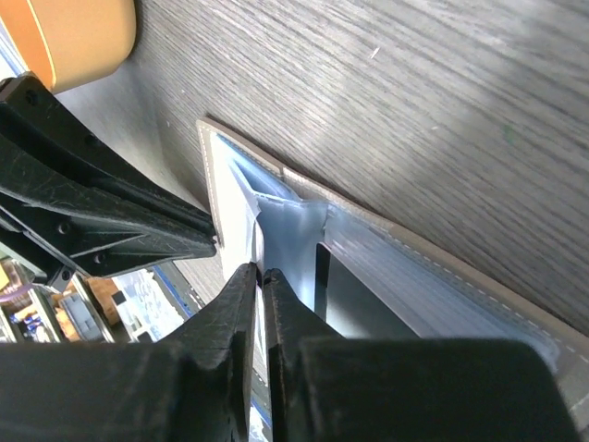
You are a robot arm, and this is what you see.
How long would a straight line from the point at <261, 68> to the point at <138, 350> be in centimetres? 11.1 centimetres
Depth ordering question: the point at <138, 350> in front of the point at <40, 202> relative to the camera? yep
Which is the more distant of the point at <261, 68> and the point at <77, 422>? the point at <261, 68>
